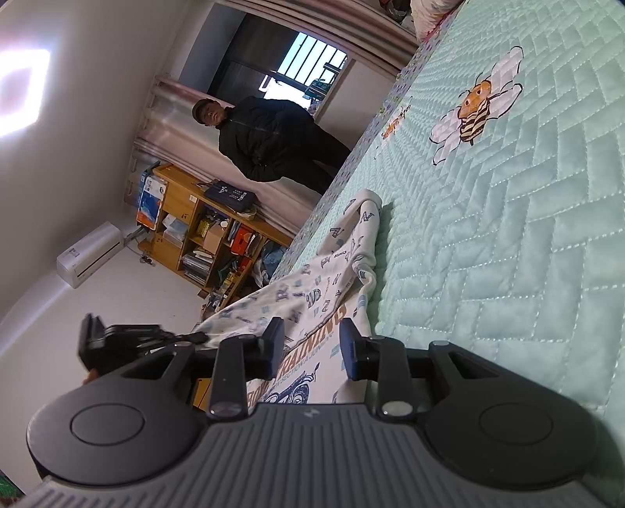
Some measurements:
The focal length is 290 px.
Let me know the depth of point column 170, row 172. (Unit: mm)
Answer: It's roughly 2417 mm from the lens.
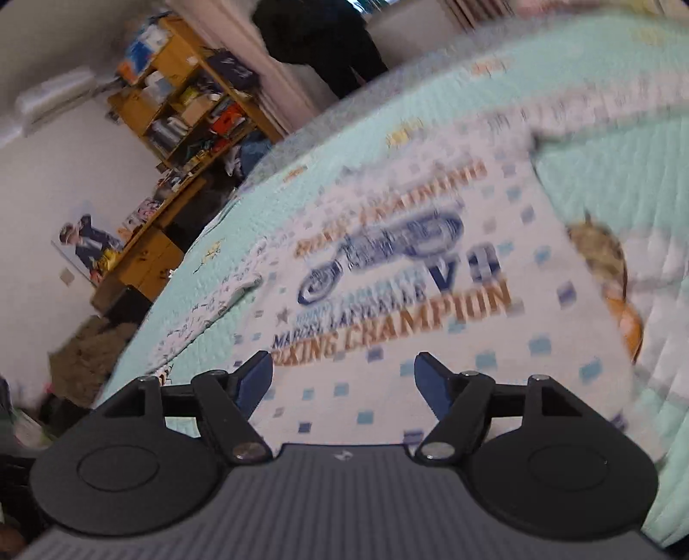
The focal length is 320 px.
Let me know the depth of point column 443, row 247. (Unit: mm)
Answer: It's roughly 262 mm from the lens.
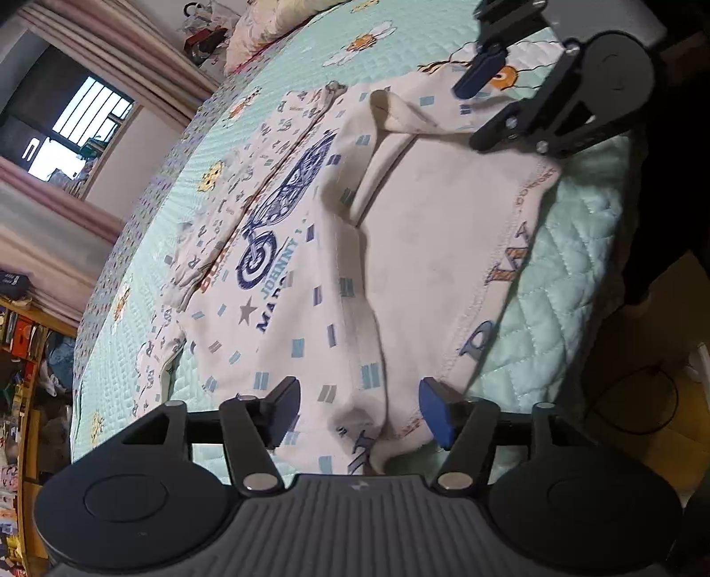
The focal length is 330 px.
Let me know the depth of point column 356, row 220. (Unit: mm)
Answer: It's roughly 234 mm from the lens.
